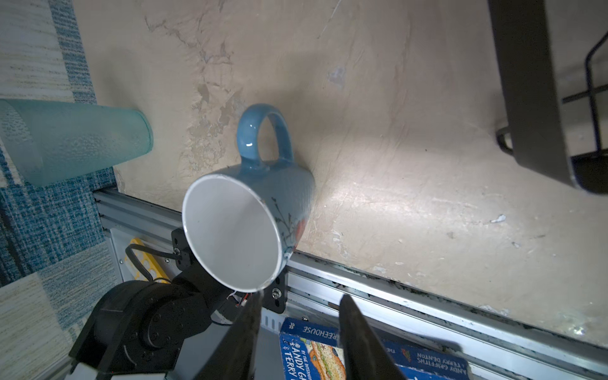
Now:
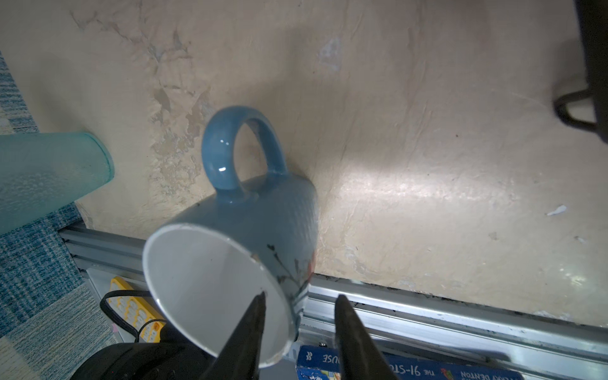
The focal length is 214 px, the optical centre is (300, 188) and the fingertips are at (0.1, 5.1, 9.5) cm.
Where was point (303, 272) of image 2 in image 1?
[293, 225]
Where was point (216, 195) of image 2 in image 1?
[240, 163]
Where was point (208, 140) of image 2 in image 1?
[242, 123]
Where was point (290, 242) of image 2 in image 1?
[288, 202]
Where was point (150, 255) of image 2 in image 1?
[190, 197]
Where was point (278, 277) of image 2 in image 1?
[276, 218]
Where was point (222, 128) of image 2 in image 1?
[252, 116]
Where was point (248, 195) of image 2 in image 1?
[263, 166]
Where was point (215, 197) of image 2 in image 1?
[240, 164]
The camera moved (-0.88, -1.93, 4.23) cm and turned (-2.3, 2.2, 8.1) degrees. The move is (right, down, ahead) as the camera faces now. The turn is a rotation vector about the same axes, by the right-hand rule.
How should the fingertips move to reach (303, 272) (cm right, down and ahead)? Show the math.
Same point in image 1: (293, 225)
Lens distortion: small
Corrected for the turn = (293, 225) rotated by (2.3, -2.2, -8.1) degrees = (290, 217)
Parallax in y = 217 - 272 = -55 px
Pixels from centre = 217 - 188 = 29 px
Depth = (focal length · move down - pixels from centre · move ahead) / parallax = (214 · (-1.93) - 29 · 4.23) / (-55) = (-413.02 - 122.67) / (-55) = -535.69 / (-55) = 9.7 cm
Right of the camera ≈ 0.1 cm
Down from the camera ≈ 3.6 cm
Offset = (right, down, depth) - fingertips = (0.1, 3.6, 9.7) - (0.1, 5.1, 9.5) = (0.0, -1.5, 0.2) cm
Between the fingers? maybe
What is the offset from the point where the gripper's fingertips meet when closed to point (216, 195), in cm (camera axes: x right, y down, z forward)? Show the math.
Same point in image 1: (240, 163)
Lens distortion: small, but non-square pixels can throw off triangulation
Depth by eye ≈ 10.3 cm
Right of the camera = (x - centre x) · depth / focal length = (216 - 300) · 10.3 / 214 = -4.0 cm
Down from the camera = (y - centre y) · depth / focal length = (195 - 188) · 10.3 / 214 = 0.3 cm
Offset = (right, down, depth) - fingertips = (-4.0, 0.3, 10.3) - (0.1, 5.1, 9.5) = (-4.1, -4.8, 0.8) cm
Between the fingers? no
